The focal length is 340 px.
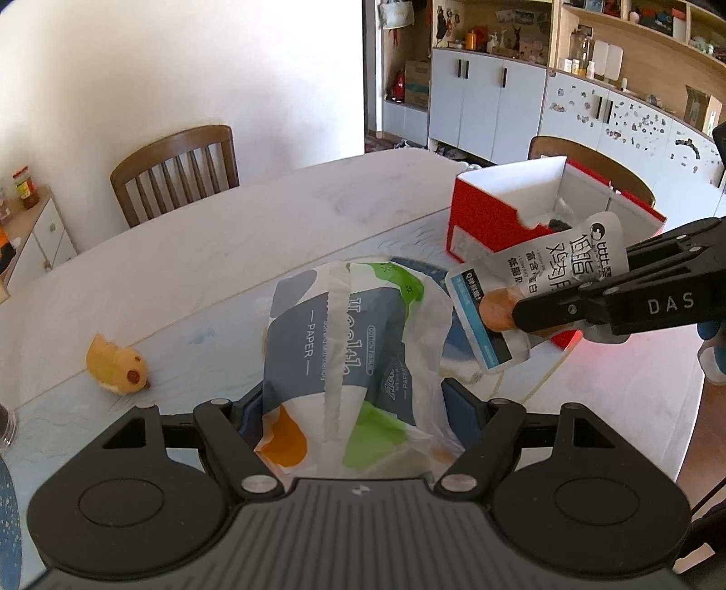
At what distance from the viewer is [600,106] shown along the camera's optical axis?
130.7 cm

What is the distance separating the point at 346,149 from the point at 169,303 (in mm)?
1228

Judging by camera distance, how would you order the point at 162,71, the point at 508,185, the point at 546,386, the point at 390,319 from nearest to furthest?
the point at 390,319, the point at 546,386, the point at 508,185, the point at 162,71

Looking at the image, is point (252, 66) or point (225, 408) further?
point (252, 66)

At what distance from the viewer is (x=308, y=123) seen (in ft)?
3.972

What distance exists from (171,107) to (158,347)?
3.233 ft

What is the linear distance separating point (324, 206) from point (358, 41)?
1057 mm

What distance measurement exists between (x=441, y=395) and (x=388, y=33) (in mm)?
3309

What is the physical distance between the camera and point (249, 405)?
0.337ft

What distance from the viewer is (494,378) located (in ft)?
0.960

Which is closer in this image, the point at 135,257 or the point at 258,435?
the point at 258,435

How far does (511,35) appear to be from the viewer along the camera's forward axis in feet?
5.602

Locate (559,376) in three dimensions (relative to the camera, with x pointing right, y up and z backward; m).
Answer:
(0.197, -0.076, -0.289)

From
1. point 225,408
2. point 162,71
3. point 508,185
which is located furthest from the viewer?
point 162,71

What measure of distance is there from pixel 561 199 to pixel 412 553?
614 millimetres

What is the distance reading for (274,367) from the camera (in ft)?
0.376

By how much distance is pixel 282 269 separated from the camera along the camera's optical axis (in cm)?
41.3

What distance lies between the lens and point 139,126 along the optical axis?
0.840 meters

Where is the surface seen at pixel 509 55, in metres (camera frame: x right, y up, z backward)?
(1.039, 1.719, -1.730)

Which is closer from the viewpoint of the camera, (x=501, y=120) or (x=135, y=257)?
(x=135, y=257)

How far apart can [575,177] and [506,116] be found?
189.3cm

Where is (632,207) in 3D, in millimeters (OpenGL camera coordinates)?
(415, 143, -377)

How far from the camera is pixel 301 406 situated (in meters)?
0.104
